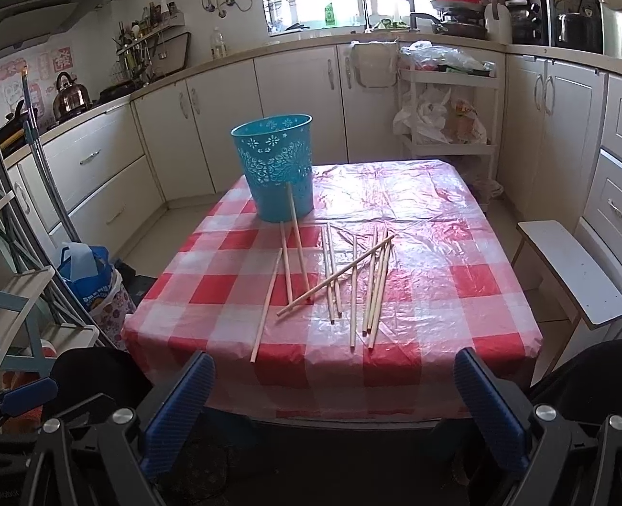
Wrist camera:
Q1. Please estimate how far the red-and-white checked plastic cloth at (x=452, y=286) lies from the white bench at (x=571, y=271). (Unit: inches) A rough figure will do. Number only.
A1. 19

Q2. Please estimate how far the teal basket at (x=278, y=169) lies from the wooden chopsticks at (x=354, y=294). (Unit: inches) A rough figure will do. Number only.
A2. 9

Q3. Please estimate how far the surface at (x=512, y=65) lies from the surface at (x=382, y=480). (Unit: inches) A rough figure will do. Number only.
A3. 58

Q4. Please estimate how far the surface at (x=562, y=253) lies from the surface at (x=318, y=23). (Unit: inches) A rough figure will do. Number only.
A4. 68

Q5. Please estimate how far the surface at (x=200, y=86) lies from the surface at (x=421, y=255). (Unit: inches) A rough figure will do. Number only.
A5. 53

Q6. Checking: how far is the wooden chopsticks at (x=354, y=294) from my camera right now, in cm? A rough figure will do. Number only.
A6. 33

